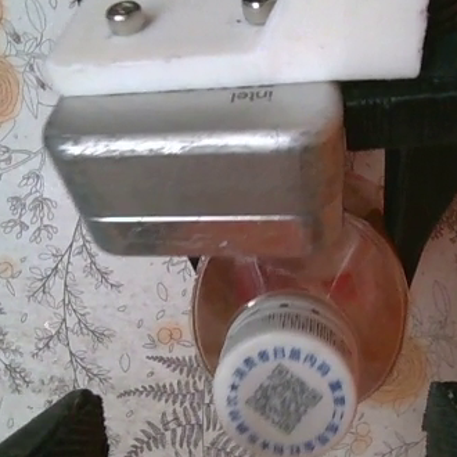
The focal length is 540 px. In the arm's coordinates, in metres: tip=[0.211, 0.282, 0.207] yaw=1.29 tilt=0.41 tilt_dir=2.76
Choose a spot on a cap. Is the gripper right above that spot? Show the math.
Cap: pixel (288, 393)
Spot straight below the gripper: (263, 393)
Gap right in the image ≈ 0.005 m
Gap up in the image ≈ 0.000 m
Image right, in the arm's axes = (cos(yaw), sin(yaw)) = (cos(1.29), sin(1.29)) = (0.277, 0.961)
Image up, in the arm's axes = (-sin(yaw), cos(yaw)) = (-0.961, 0.277)
Move = gap right * image right + gap up * image up = 0.005 * (0.277, 0.961) + 0.000 * (-0.961, 0.277) = (0.001, 0.005) m
Target = tip + move = (0.211, 0.282) + (0.001, 0.005) = (0.212, 0.287) m
Distance to move = sqrt(0.001^2 + 0.005^2) = 0.005 m
Lined up (within 0.02 m)? 0.005 < 0.02, so yes
